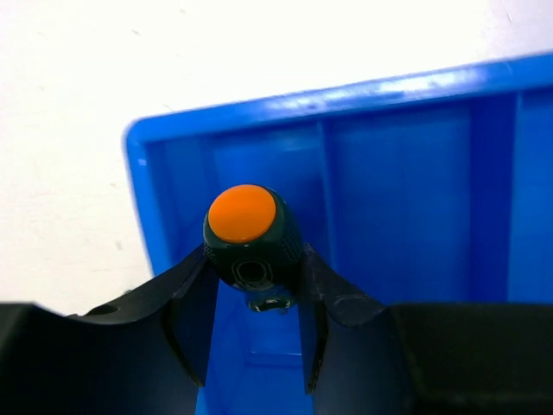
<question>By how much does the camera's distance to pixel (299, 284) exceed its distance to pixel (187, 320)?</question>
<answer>3.5 cm</answer>
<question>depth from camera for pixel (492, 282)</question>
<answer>19.4 cm</answer>
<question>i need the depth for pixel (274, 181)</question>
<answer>22.8 cm</answer>
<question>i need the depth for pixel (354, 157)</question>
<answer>21.2 cm</answer>
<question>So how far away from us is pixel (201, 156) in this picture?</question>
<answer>22.4 cm</answer>
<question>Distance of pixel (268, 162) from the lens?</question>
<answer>22.6 cm</answer>
